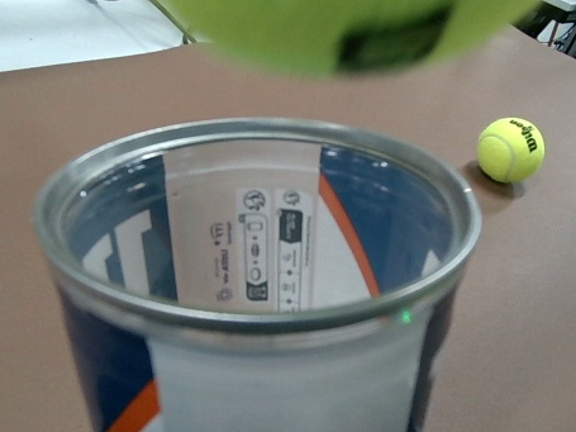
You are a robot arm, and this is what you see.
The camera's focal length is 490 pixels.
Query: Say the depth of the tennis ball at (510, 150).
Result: 48.9 centimetres
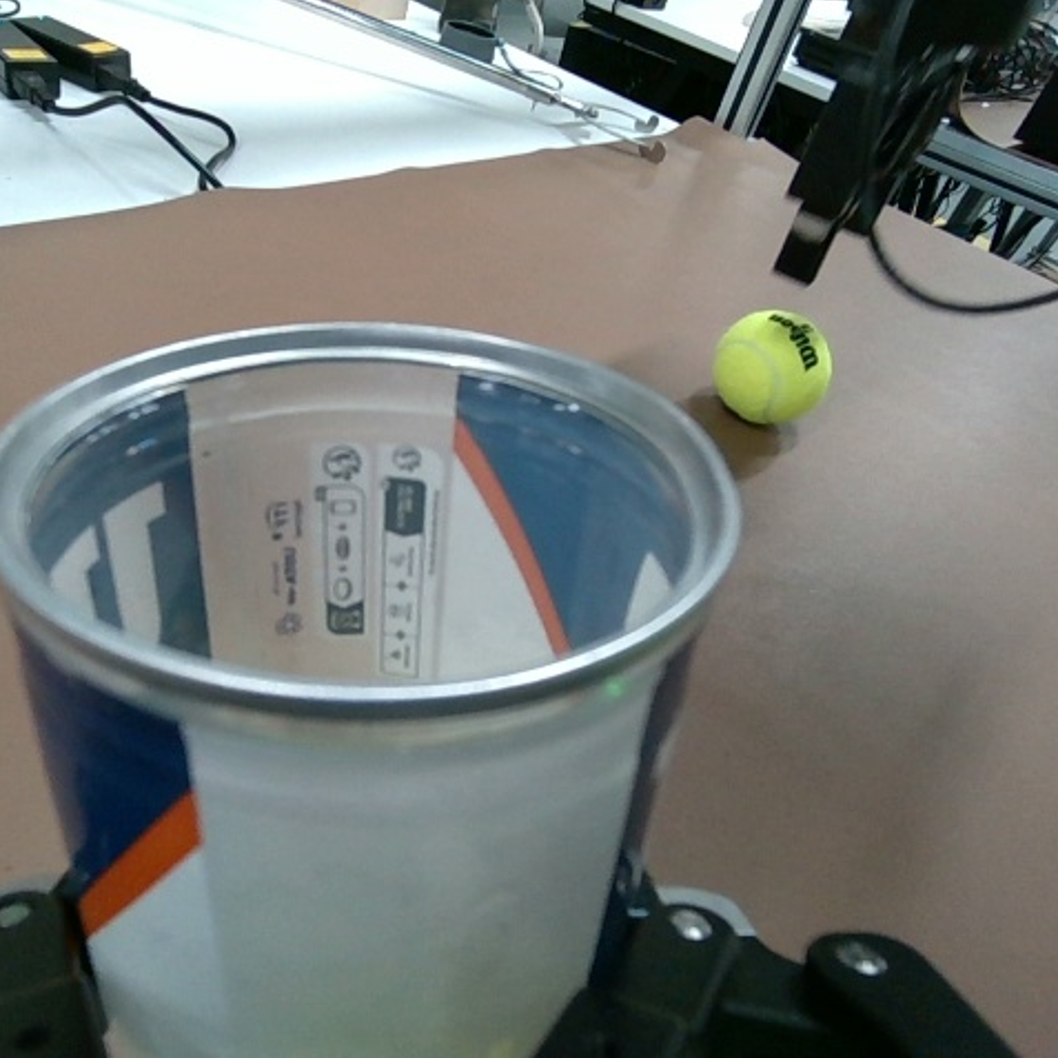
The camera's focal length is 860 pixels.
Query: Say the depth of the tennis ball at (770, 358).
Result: 49.5 centimetres
